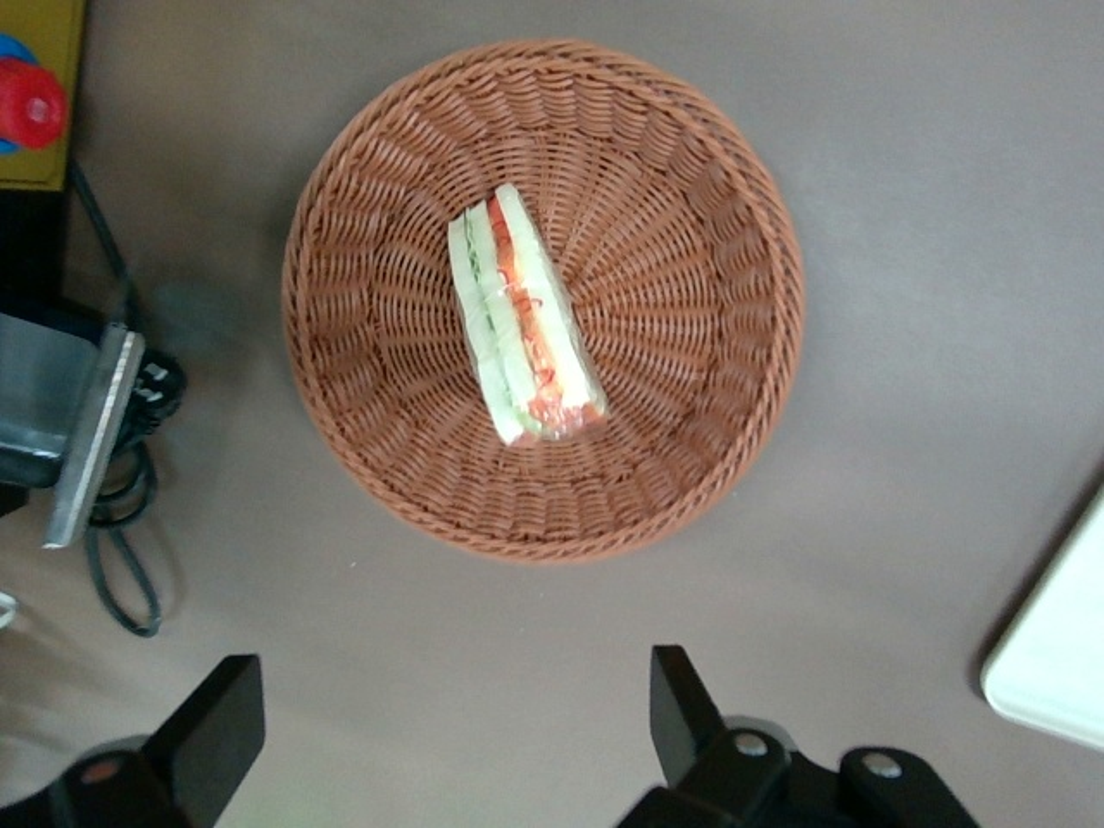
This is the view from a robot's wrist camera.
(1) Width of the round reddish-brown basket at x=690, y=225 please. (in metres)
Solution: 0.289 metres
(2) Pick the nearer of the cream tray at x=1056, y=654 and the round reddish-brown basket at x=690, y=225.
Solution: the round reddish-brown basket
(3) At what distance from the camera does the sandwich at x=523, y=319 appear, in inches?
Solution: 13.0 inches
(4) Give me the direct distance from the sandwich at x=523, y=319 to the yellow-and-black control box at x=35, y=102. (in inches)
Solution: 10.9 inches
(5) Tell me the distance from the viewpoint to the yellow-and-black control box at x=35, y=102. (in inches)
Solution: 13.6 inches
